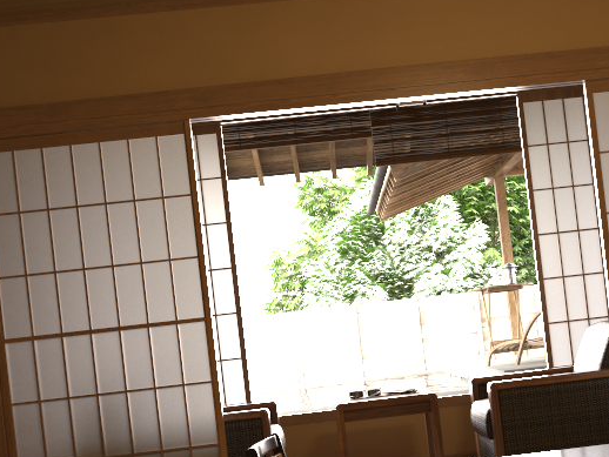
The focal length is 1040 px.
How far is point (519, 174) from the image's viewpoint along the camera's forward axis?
36.9ft

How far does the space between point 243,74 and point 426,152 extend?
79.4 inches

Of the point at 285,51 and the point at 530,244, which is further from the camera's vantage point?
the point at 530,244

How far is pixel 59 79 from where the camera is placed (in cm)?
506

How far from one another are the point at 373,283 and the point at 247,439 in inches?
449

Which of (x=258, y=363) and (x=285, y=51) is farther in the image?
(x=258, y=363)

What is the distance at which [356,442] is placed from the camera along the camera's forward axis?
6479 mm

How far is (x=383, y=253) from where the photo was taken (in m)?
17.9

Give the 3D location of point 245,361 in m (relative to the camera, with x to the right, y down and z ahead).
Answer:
(-0.37, 0.84, 6.56)

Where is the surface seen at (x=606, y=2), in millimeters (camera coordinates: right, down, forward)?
(1452, -1085, 5023)

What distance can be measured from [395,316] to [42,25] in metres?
8.14

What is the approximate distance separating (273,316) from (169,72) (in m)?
7.83

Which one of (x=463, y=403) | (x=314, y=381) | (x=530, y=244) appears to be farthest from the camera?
(x=530, y=244)

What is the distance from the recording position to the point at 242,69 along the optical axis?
5040 mm

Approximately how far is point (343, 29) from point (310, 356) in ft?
26.1

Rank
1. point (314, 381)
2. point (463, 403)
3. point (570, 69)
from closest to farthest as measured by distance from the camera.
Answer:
point (570, 69), point (463, 403), point (314, 381)

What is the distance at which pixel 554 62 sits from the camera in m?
4.98

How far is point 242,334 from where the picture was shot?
658 centimetres

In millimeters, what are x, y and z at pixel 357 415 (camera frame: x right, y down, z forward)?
(279, 980, 5409)

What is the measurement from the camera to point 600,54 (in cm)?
498

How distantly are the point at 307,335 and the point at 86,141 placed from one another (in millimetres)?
7835

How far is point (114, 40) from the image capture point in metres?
5.07

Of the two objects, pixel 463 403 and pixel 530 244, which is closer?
pixel 463 403
